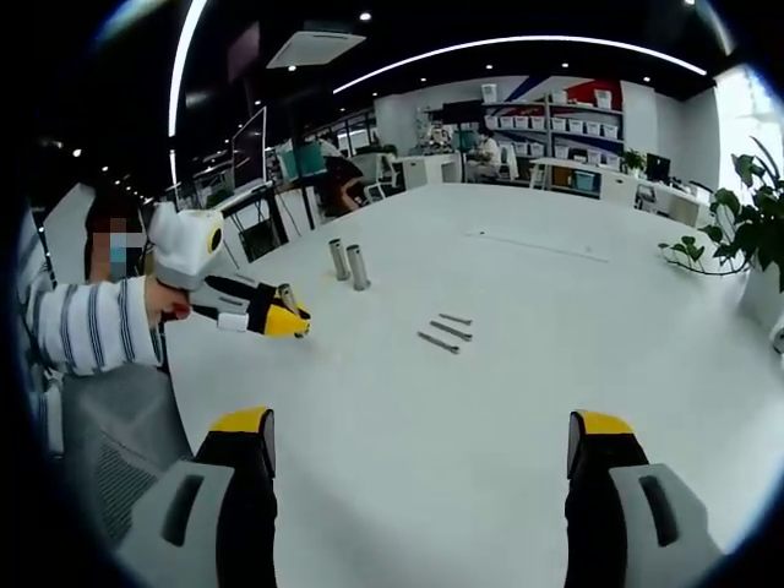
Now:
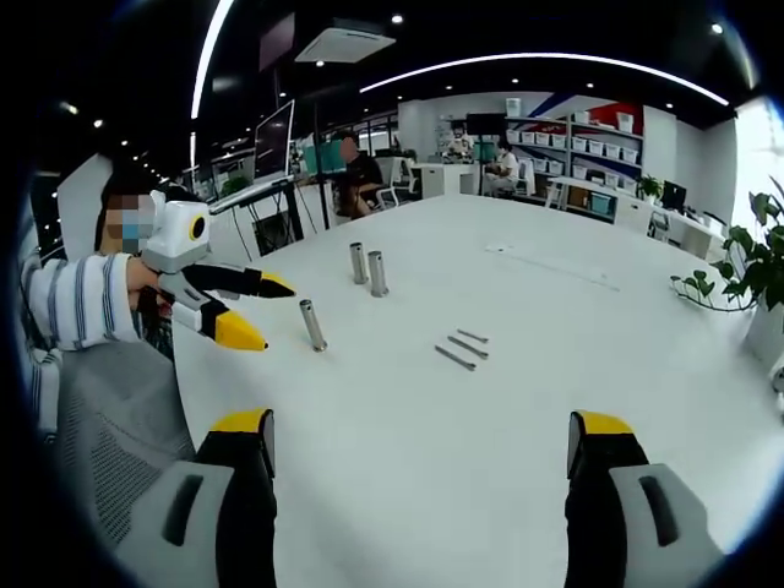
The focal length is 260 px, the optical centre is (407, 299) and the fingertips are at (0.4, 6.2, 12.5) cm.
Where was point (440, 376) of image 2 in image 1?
[425, 363]
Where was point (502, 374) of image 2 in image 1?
[487, 355]
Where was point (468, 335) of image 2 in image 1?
[450, 318]
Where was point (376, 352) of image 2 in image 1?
[361, 344]
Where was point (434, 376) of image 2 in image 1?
[419, 363]
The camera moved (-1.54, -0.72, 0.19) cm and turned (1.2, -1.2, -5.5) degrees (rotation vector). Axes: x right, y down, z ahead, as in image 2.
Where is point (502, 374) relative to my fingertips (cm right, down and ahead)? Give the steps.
In image 1: (487, 355)
Lens distortion: too large to triangulate
Depth ≈ 23.6 cm
Right of the camera ≈ 9.3 cm
Down from the camera ≈ 7.3 cm
Offset = (right, down, depth) - fingertips = (9.3, 7.3, 23.6) - (0.4, 6.2, 12.5) = (8.9, 1.1, 11.1) cm
Between the fingers? no
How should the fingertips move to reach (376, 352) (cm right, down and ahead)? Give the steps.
In image 1: (361, 344)
Lens distortion: small
With the camera's turn undone = (361, 344) rotated by (-1.2, 1.2, 5.5) degrees = (362, 345)
Disparity in x = 362 - 376 = -14 px
Pixels from centre = 362 - 407 = -45 px
Depth = (focal length × move right - pixels from centre × move ahead) / disparity = (260 × (-1.54) - (-45) × 0.19) / (-14) = (-400.4 - (-8.55)) / (-14) = -391.85 / (-14) = 28.0 cm
Right of the camera = (x - centre x) × depth / focal length = (376 - 407) × 28.0 / 260 = -3.3 cm
Down from the camera = (y - centre y) × depth / focal length = (352 - 299) × 28.0 / 260 = 5.7 cm
Offset = (right, down, depth) - fingertips = (-3.3, 5.7, 28.0) - (0.4, 6.2, 12.5) = (-3.7, -0.5, 15.5) cm
Between the fingers? no
